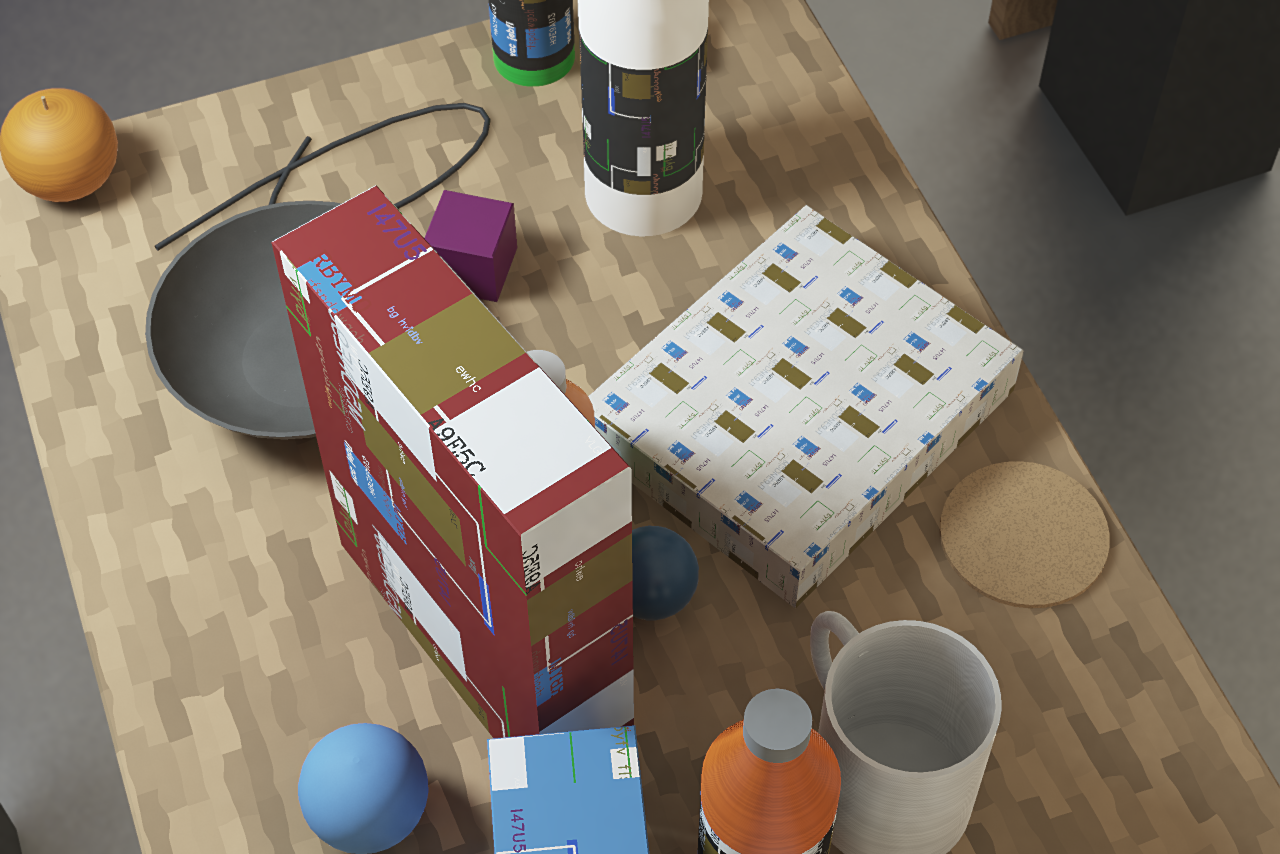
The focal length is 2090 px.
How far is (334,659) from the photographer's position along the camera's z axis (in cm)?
115.8

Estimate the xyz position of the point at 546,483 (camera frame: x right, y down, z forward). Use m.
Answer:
(-0.040, 0.024, 0.898)

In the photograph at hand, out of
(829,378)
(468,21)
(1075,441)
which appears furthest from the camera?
(468,21)

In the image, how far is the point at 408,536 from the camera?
3.449 feet

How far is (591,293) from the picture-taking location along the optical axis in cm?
130.4

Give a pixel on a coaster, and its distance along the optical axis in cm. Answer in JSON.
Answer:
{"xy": [1024, 534], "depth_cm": 119.8}

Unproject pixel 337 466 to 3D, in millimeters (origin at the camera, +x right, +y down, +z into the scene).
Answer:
(-160, 21, 1103)

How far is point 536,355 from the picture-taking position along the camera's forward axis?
1.10 m

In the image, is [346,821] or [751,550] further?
[751,550]

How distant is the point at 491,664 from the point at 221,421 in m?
0.25

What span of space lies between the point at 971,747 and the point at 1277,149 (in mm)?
1677

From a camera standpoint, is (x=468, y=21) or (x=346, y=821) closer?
(x=346, y=821)

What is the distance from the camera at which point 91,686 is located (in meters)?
2.20

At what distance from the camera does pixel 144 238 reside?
133.0cm

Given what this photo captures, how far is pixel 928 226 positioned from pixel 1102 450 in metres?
1.10

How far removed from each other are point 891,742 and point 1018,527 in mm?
159

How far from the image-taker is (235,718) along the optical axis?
1.14 metres

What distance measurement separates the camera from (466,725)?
1.14m
